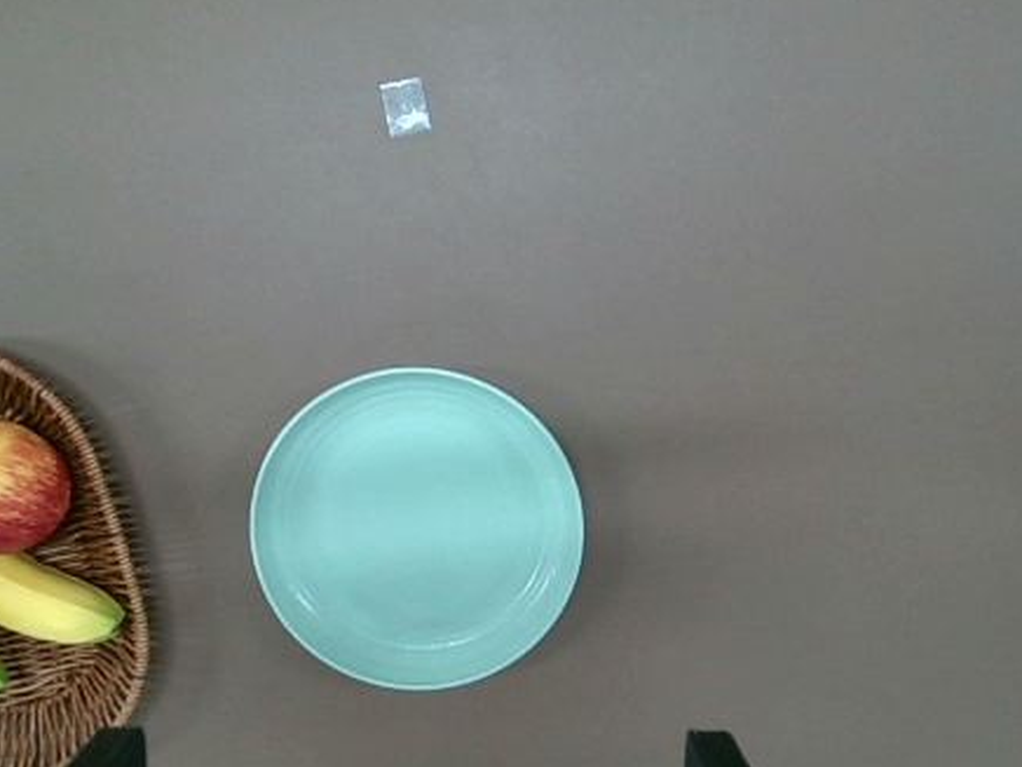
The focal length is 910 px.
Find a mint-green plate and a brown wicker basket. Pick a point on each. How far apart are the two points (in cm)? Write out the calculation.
Mint-green plate: pixel (413, 507), depth ≈ 55.7 cm
Brown wicker basket: pixel (12, 737), depth ≈ 57.2 cm
Difference in the image plane ≈ 29.5 cm
Depth difference = 57.2 - 55.7 = 1.5 cm
Total distance = √(difference in the image plane² + depth difference²) = √(29.5² + 1.5²) = 29.5 cm
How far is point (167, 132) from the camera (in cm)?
52.6
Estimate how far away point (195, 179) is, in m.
0.530
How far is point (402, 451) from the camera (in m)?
0.551
